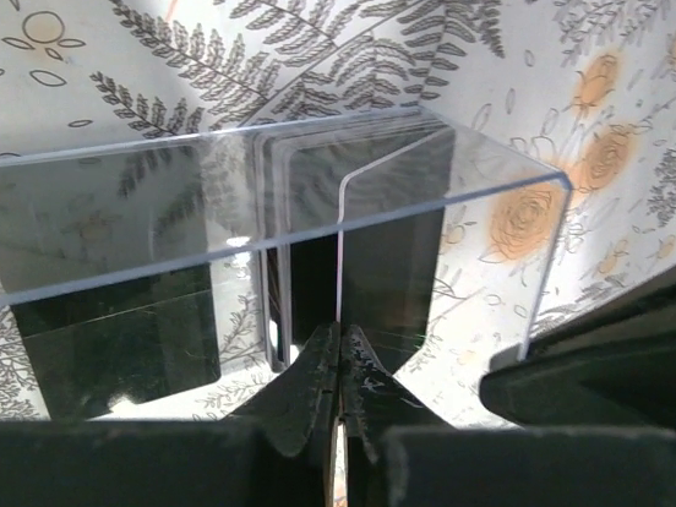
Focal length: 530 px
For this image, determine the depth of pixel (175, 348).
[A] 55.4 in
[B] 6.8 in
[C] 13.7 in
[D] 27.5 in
[B]
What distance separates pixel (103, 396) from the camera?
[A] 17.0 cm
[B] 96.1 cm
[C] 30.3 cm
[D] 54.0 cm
[A]
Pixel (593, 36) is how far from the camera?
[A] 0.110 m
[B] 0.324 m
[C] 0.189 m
[C]
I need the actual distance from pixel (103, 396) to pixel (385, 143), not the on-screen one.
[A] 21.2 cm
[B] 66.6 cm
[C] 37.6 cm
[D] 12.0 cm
[D]
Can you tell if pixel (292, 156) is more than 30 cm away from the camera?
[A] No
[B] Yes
[A]
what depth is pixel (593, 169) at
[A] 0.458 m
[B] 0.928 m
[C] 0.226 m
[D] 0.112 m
[C]
